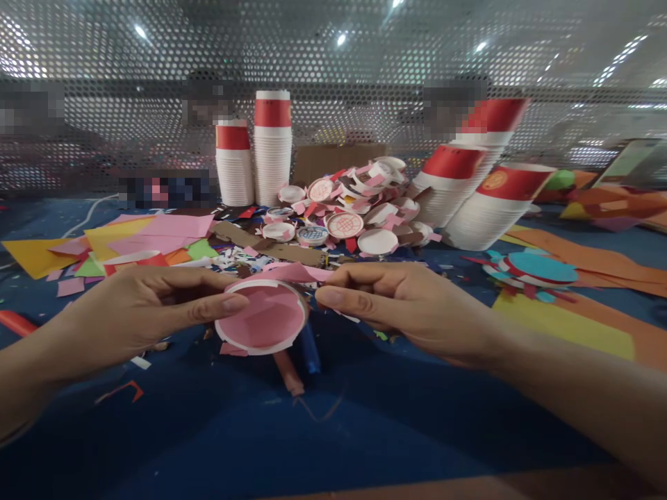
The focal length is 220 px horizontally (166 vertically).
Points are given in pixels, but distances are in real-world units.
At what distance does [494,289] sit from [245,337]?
315 millimetres

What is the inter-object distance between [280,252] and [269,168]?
235 millimetres

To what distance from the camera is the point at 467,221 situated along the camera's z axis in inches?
15.42

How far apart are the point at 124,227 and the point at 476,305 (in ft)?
1.482

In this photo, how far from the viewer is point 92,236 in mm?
263

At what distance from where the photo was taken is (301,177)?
1.549 feet

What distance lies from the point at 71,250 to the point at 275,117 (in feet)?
1.355

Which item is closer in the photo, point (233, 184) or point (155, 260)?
point (155, 260)

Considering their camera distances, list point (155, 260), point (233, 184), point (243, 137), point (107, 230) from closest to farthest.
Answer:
1. point (155, 260)
2. point (107, 230)
3. point (243, 137)
4. point (233, 184)

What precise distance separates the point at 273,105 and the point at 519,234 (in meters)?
0.514

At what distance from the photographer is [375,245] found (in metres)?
0.353

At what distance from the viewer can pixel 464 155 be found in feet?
1.109

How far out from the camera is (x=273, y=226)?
36.7cm

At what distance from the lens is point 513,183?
0.350 m

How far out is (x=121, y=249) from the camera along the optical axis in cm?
26.1

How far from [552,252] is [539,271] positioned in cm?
16.2

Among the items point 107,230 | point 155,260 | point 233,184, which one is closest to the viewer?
point 155,260

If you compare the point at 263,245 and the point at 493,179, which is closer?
the point at 263,245

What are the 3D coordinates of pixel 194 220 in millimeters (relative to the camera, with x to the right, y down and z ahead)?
(-240, -68, 347)

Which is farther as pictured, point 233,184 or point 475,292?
point 233,184

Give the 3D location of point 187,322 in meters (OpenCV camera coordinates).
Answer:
(-0.089, 0.059, 0.120)

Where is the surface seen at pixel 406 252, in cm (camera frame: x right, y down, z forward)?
(10.3, 0.5, 37.5)

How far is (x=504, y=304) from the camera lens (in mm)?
315
